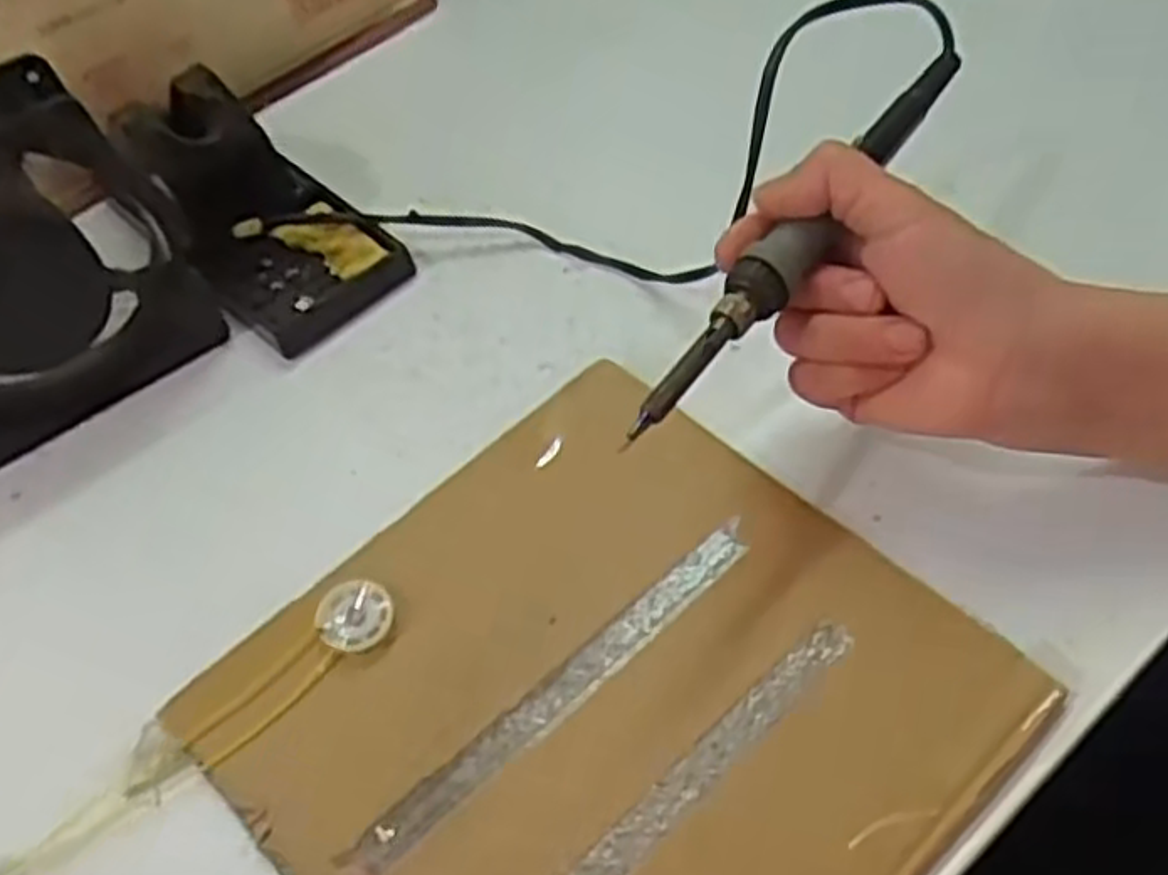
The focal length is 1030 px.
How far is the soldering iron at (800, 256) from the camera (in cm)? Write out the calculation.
Opposite edges: (957, 55), (630, 439)
Physical span parallel to the image plane ≈ 17.0 cm
Apparent span = √((957 − 630)² + (439 − 55)²) = 504 px
Depth = focal length × physical span ÷ apparent span = 1030 × 17.0 ÷ 504 = 34.7 cm
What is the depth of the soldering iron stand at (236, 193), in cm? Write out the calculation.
Opposite edges: (127, 106), (358, 315)
Physical span parallel to the image plane ≈ 13.4 cm
Apparent span = √((358 − 127)² + (315 − 106)²) = 312 px
Depth = focal length × physical span ÷ apparent span = 1030 × 13.4 ÷ 312 = 44.2 cm
